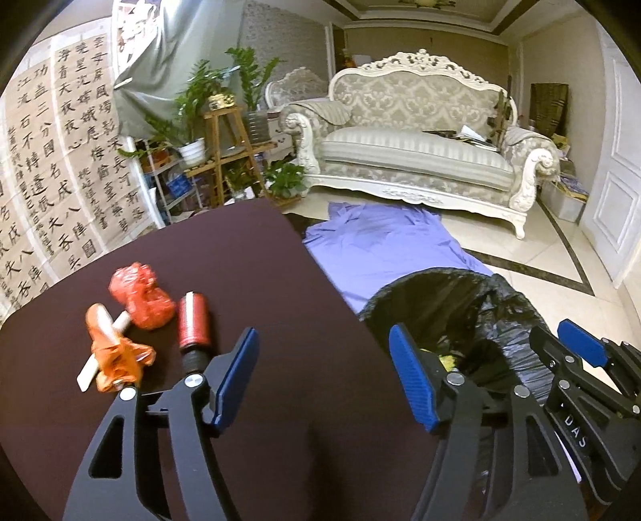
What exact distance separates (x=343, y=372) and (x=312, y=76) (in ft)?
13.75

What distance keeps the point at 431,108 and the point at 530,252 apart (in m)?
1.29

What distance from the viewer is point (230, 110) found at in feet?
3.43

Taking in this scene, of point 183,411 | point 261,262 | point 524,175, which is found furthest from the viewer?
point 524,175

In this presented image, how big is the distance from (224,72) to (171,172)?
705mm

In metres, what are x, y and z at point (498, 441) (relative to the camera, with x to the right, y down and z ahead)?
(0.056, 0.055, 0.049)

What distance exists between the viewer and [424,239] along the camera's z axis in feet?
4.17

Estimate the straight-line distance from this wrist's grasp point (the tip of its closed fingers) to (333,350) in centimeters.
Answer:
3.8

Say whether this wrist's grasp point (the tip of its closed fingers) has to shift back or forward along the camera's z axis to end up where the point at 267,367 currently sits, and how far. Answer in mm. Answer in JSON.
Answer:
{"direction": "forward", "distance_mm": 23}

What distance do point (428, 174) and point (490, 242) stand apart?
0.56 meters

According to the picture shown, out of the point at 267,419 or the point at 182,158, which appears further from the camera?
the point at 182,158

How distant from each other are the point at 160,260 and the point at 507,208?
5.559 ft

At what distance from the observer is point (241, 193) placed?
141.4cm

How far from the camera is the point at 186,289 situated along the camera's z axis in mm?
216

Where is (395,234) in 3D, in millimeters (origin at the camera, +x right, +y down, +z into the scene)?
(401, -202, 1322)

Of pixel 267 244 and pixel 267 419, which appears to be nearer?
pixel 267 419

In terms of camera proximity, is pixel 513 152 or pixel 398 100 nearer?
pixel 513 152

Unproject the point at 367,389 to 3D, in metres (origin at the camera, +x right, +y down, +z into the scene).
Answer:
(0.027, 0.074, 0.138)

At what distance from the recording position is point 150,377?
14.2 cm

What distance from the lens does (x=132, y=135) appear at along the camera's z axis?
76.3 cm

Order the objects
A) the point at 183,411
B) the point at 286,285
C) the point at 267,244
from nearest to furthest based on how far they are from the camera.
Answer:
the point at 183,411 → the point at 286,285 → the point at 267,244

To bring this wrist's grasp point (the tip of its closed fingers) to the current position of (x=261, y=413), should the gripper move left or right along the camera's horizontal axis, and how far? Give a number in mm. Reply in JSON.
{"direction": "left", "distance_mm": 38}

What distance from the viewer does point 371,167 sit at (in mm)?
1445

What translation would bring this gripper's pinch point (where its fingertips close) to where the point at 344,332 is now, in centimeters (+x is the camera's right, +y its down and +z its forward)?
(1.5, 1.0, 4.1)

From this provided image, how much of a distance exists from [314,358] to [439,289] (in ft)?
0.76

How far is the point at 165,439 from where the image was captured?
108 millimetres

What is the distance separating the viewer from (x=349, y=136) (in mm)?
1393
